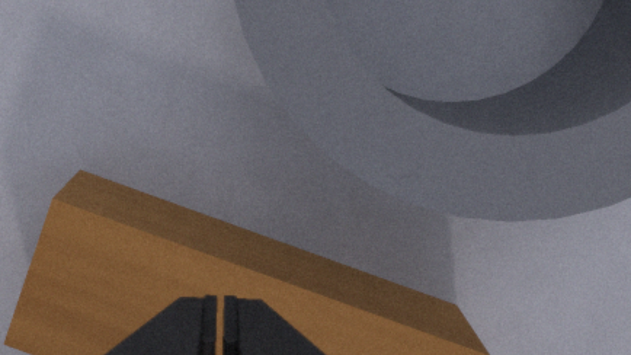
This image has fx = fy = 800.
<question>How far vertically does the roll of tape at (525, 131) sit from the gripper's forward line, in the gripper's own frame?
a: 0.025 m down
b: 0.025 m up</question>
<answer>b</answer>
<question>Up or down in my own frame, to aim at the spot at (278, 76)?
a: down
b: up</question>
<answer>b</answer>
<question>Please estimate how far the roll of tape lies ahead of the gripper tips along its pointing axis.
a: 0.033 m
b: 0.015 m</question>
<answer>a</answer>
<question>Is the block located at (182, 250) or the spot at (513, 313) nearer my end effector?
a: the block located at (182, 250)
b: the spot at (513, 313)</question>
<answer>a</answer>
